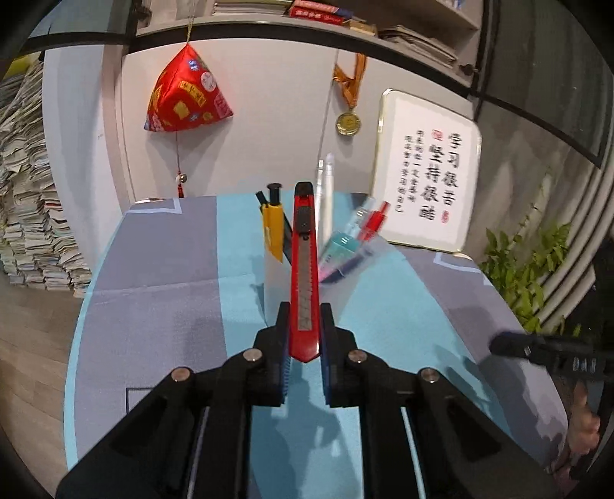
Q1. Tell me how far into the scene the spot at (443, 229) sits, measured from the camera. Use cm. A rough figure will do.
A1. 34 cm from the camera.

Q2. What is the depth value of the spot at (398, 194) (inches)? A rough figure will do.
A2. 13 in or so.

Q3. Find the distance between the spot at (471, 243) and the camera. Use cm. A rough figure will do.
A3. Somewhere near 75 cm.

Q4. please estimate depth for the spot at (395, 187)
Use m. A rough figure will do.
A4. It's 0.32 m away.

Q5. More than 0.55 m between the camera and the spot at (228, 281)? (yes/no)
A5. no

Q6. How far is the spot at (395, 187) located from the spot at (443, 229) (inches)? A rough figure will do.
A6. That's roughly 4 in.

